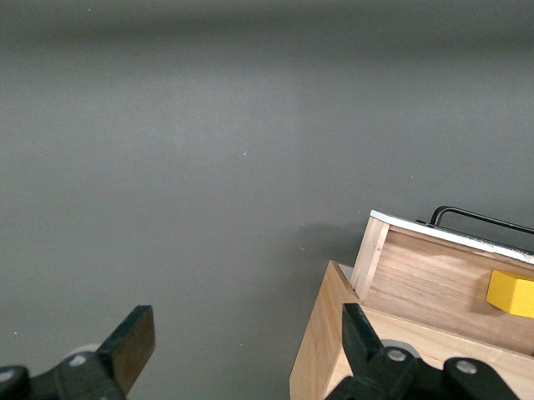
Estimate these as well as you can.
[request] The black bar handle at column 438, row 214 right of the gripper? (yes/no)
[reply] Yes.
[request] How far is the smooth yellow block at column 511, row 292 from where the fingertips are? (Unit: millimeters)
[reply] About 440 millimeters.
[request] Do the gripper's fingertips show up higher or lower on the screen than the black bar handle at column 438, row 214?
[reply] Lower.
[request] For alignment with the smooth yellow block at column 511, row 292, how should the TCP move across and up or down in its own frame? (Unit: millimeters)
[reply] Right: 339 millimeters and down: 82 millimeters.
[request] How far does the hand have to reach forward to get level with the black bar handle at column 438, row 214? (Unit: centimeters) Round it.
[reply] About 29 centimeters.
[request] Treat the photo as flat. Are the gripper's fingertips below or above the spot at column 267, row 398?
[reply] Above.
